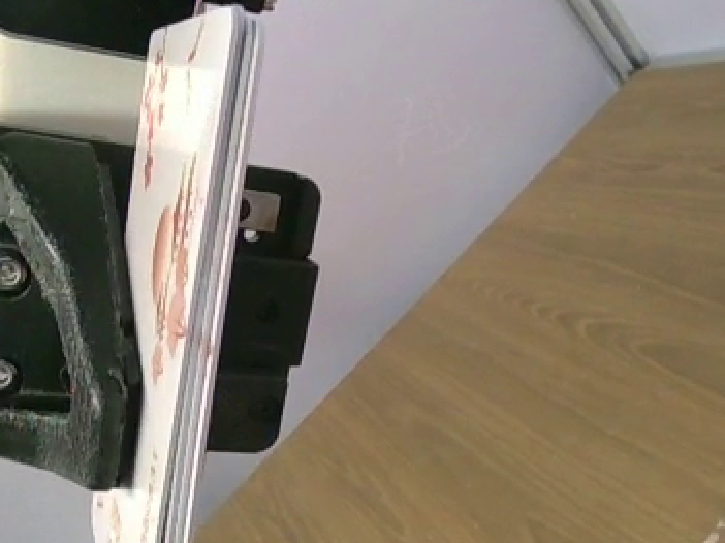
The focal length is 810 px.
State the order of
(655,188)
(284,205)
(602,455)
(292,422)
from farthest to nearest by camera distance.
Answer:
(292,422) → (655,188) → (602,455) → (284,205)

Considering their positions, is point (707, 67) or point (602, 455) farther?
point (707, 67)

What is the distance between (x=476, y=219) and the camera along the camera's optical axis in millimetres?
909

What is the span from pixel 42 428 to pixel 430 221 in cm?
77.6

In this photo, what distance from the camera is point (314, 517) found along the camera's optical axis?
67.8cm

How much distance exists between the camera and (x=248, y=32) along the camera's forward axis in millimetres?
80

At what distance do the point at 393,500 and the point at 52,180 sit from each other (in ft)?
1.738

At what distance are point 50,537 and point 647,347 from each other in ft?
2.002

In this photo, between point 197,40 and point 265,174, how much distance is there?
99mm

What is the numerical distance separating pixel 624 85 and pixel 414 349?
356 millimetres

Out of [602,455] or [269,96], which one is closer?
[602,455]

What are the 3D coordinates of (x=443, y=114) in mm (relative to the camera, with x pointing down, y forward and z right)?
(-160, 875, 80)

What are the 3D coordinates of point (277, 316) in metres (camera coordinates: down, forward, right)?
(0.011, 0.191, -0.020)

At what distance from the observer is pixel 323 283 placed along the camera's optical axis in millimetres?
854

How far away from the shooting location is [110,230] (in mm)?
132

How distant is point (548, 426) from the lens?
57.8cm

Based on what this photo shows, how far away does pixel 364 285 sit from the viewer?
871 mm

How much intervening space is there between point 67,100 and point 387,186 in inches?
27.65

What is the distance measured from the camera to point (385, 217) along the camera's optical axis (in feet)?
2.847

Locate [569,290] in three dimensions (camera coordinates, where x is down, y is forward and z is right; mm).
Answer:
(17, 683, 165)

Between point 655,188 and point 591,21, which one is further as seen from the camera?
point 591,21

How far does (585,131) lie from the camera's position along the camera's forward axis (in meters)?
0.867

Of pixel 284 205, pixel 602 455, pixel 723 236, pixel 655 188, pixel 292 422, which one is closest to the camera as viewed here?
pixel 284 205
